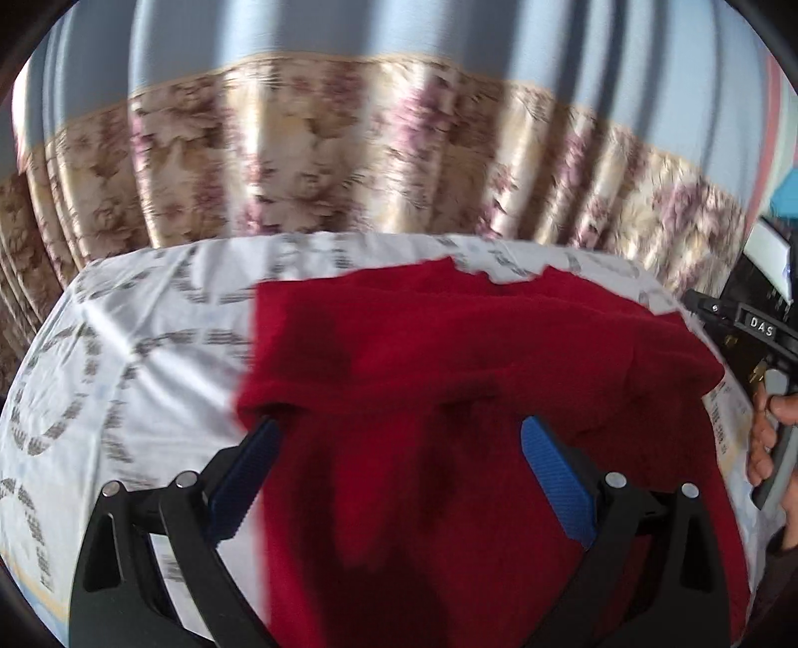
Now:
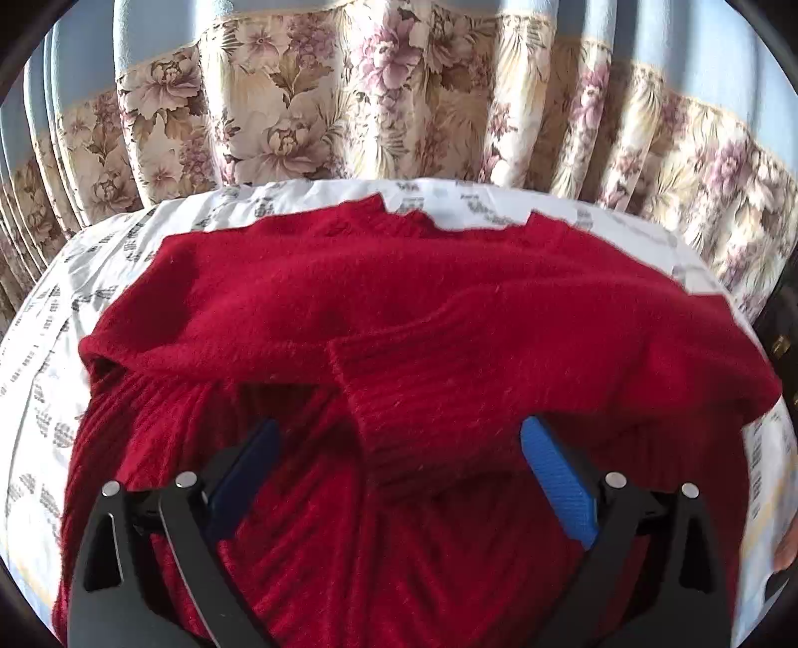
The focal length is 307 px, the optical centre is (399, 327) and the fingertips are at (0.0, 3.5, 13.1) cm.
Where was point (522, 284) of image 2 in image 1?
[554, 326]
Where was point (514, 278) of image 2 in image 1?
[548, 322]
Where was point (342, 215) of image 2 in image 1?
[428, 273]
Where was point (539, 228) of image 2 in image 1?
[554, 280]
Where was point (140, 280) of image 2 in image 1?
[281, 330]
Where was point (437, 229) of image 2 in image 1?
[492, 283]
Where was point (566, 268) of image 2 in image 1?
[580, 312]
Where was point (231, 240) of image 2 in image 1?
[341, 291]
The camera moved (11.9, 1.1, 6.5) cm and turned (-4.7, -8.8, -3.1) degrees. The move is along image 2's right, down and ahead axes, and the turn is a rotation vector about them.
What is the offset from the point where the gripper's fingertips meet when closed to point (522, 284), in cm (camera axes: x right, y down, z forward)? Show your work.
In image 1: (554, 326)
Lens distortion: too large to triangulate
Depth by eye ≈ 13.8 cm
Right of the camera ≈ 5.9 cm
Down from the camera ≈ -2.1 cm
Offset = (right, down, depth) - fingertips = (5.9, -2.1, 13.8) - (0.0, 3.5, 13.1) = (5.9, -5.6, 0.7) cm
Would the fingertips close on that exact spot? no
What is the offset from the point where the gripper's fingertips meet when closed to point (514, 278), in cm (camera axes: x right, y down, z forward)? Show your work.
In image 1: (548, 322)
Lens distortion: too large to triangulate
Depth by eye ≈ 14.9 cm
Right of the camera ≈ 5.9 cm
Down from the camera ≈ -2.5 cm
Offset = (right, down, depth) - fingertips = (5.9, -2.5, 14.9) - (0.0, 3.5, 13.1) = (5.9, -6.0, 1.8) cm
Would the fingertips close on that exact spot? no
